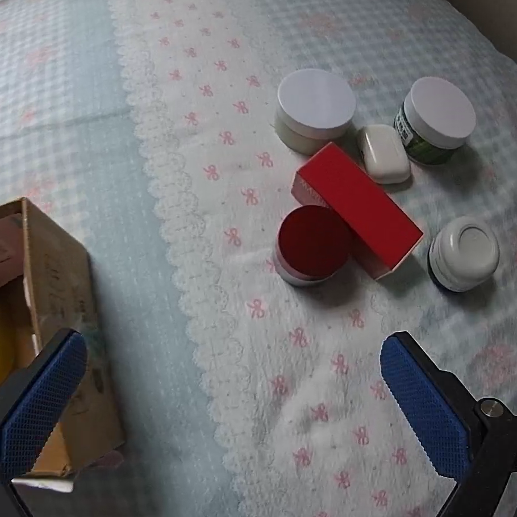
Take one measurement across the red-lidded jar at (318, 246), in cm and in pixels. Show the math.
Actual span ~ 5.4 cm
Edges: (275, 242), (349, 250)
Span in the image = sqrt((349 - 275)**2 + (250 - 242)**2) = 74 px
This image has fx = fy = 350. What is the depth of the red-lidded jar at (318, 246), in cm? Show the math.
Distance = focal length * actual span / span in the image = 350 * 5.4 / 74 = 25.5 cm
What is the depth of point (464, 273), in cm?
22.1
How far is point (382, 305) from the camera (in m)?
0.257
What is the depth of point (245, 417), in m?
0.233
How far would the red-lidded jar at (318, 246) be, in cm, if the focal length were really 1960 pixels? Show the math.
Distance = focal length * actual span / span in the image = 1960 * 5.4 / 74 = 143.0 cm
